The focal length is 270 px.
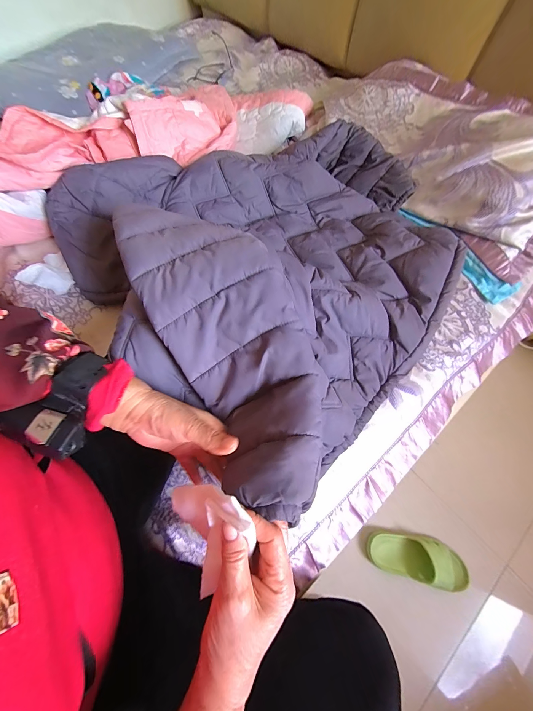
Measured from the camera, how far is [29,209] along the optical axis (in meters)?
0.54

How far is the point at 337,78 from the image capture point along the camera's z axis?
94.1 cm

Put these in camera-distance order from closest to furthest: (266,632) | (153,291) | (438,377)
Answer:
(266,632) < (153,291) < (438,377)

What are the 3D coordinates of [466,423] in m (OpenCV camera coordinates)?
(0.639, 0.214, 0.873)

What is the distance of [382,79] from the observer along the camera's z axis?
2.376ft

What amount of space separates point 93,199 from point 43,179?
109 millimetres

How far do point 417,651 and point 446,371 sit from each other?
24.26 inches

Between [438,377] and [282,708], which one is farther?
[438,377]

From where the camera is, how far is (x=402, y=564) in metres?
0.69

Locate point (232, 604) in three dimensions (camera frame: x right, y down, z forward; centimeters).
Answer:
(-2.6, 18.5, 20.7)

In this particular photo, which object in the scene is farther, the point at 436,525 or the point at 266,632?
the point at 436,525

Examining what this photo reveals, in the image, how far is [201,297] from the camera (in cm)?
31.8

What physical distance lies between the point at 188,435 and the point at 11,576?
141 mm

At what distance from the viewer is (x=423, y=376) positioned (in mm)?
508

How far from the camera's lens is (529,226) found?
0.55 meters

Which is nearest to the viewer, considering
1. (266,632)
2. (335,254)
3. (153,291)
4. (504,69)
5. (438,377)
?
(266,632)

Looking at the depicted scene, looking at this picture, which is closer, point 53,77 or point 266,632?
point 266,632

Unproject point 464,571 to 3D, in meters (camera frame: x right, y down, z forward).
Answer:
(0.486, 0.527, 0.684)

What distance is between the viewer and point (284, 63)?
973 mm

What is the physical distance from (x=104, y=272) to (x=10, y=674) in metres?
0.54

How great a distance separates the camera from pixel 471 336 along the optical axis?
21.18 inches

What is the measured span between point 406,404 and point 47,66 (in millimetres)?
1375

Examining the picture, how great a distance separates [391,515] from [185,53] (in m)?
1.72
